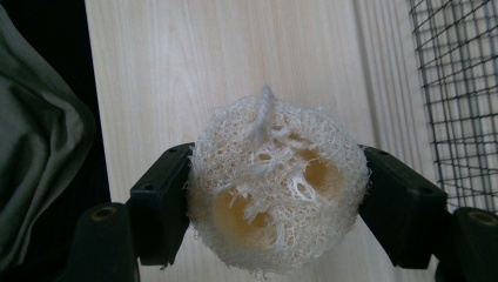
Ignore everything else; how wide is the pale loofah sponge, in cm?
about 5.2 cm

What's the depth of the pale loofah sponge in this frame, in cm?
about 7.0 cm

